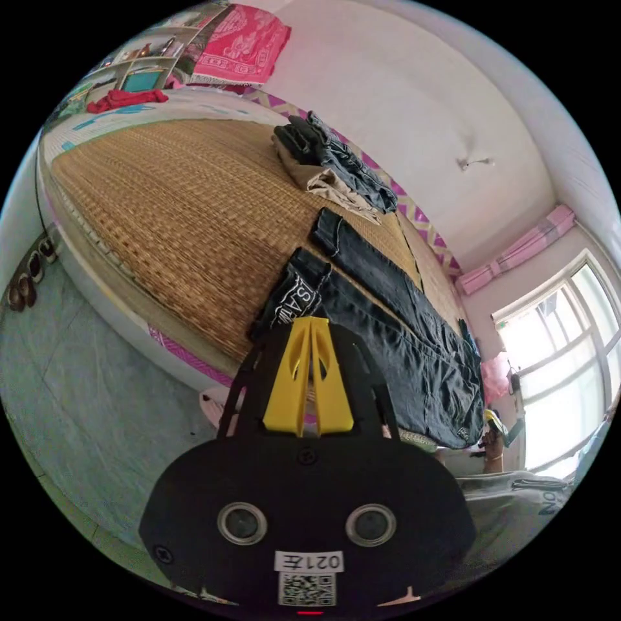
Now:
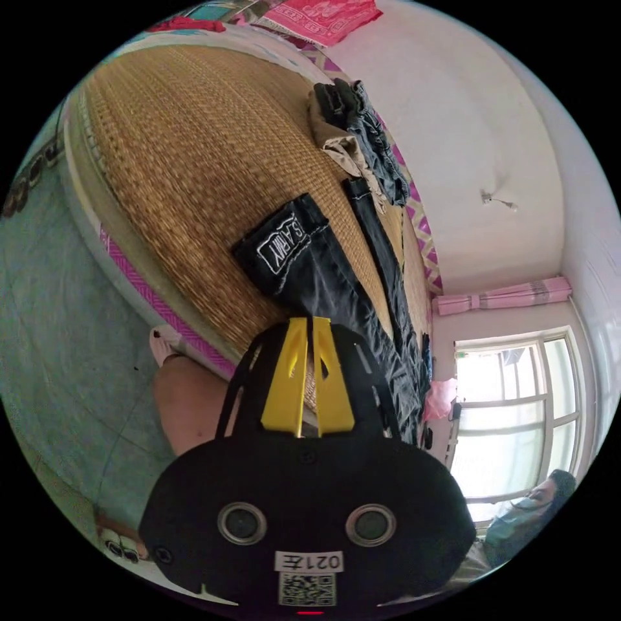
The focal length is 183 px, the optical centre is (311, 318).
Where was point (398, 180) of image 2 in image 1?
[381, 190]
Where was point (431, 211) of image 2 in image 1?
[420, 199]
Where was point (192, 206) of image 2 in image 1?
[226, 290]
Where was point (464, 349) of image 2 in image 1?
[502, 319]
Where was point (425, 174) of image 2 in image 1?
[401, 167]
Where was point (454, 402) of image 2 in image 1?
[510, 374]
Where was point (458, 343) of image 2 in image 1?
[495, 315]
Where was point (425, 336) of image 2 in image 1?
[460, 321]
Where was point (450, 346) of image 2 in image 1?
[488, 321]
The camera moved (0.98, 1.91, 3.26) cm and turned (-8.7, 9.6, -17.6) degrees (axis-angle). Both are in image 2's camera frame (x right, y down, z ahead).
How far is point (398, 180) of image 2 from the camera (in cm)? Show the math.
Match in image 1: (381, 190)
Lens distortion: too large to triangulate
Estimated depth ≈ 53.1 cm
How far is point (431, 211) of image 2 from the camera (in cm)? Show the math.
Match in image 1: (420, 199)
Lens distortion: too large to triangulate
Estimated depth ≈ 182.8 cm
